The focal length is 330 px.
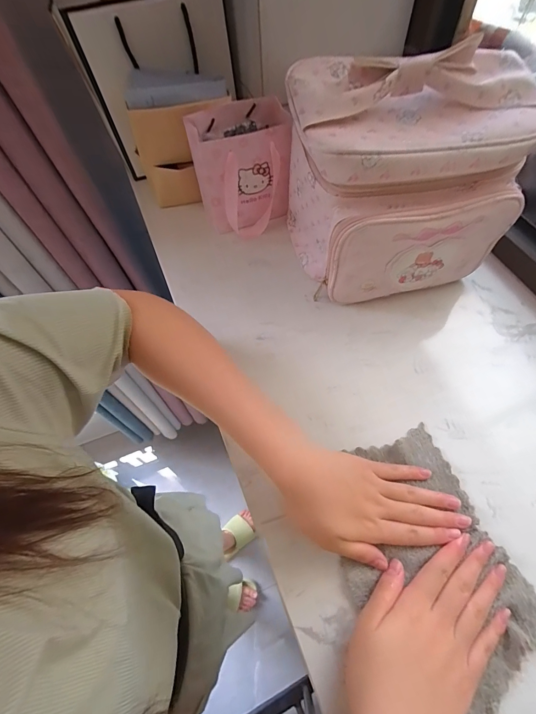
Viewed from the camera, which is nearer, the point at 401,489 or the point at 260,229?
the point at 401,489

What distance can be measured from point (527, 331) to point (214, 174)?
0.42 metres

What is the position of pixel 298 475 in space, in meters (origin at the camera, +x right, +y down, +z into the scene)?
(0.024, 0.092, 0.249)

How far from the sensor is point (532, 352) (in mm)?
360

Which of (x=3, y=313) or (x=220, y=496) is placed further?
(x=220, y=496)

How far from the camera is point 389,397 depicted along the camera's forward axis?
34.7 centimetres

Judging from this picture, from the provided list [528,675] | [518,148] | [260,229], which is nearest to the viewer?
[528,675]

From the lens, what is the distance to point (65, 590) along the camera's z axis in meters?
0.20

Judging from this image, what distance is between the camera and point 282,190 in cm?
46.5

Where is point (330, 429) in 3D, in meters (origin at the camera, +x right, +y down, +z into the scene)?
(0.065, 0.076, 0.331)

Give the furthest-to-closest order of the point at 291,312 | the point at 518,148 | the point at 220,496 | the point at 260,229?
the point at 220,496
the point at 260,229
the point at 291,312
the point at 518,148

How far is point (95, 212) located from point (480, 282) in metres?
0.62

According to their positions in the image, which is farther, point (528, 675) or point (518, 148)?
point (518, 148)

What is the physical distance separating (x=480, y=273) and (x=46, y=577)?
0.51 m

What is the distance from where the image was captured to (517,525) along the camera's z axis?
0.891 feet

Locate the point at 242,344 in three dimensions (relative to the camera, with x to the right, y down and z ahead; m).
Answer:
(-0.027, -0.013, 0.391)

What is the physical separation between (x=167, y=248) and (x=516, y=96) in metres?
0.44

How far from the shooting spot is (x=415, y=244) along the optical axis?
332mm

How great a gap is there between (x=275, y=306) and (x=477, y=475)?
0.927 feet

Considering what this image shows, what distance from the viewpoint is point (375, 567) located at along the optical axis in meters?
0.26

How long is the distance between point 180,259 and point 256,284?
0.14 meters

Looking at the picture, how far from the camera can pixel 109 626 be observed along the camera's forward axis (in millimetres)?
214

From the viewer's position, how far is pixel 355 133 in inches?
11.85
